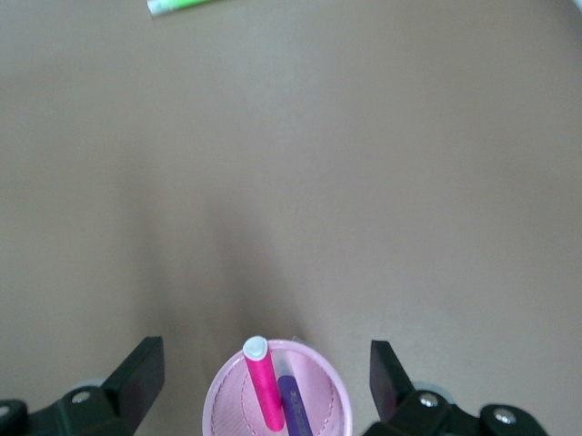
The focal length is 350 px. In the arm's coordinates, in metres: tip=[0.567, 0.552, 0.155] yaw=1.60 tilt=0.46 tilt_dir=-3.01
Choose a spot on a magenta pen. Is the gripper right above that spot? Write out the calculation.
Magenta pen: at (265, 390)
Where the gripper would land: (281, 346)
Offset right in the picture ≈ -0.008 m
Offset up in the picture ≈ -0.024 m
Picture right, in the arm's axes = (cos(yaw), sin(yaw)) = (cos(1.60), sin(1.60)) = (-0.029, 1.000)
Picture up, in the arm's axes = (-sin(yaw), cos(yaw)) = (-1.000, -0.029)
Move = offset right × picture right + offset up × picture up = -0.008 × (-0.029, 1.000) + (-0.024) × (-1.000, -0.029) = (0.024, -0.007) m
Goal = tip + move = (0.567, 0.552) + (0.024, -0.007) = (0.591, 0.545) m
Length of the move = √(0.024² + (-0.007)²) = 0.025 m
Lined up (within 0.02 m)? 0.025 ≥ 0.02, so no
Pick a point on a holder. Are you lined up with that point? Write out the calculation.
Holder: at (219, 393)
Where the gripper would land: (281, 346)
Offset right in the picture ≈ -0.040 m
Offset up in the picture ≈ -0.029 m
Picture right, in the arm's axes = (cos(yaw), sin(yaw)) = (cos(1.60), sin(1.60)) = (-0.029, 1.000)
Picture up, in the arm's axes = (-sin(yaw), cos(yaw)) = (-1.000, -0.029)
Move = offset right × picture right + offset up × picture up = -0.040 × (-0.029, 1.000) + (-0.029) × (-1.000, -0.029) = (0.030, -0.039) m
Goal = tip + move = (0.567, 0.552) + (0.030, -0.039) = (0.597, 0.513) m
Length of the move = √(0.030² + (-0.039)²) = 0.049 m
Lined up (within 0.02 m)? 0.049 ≥ 0.02, so no
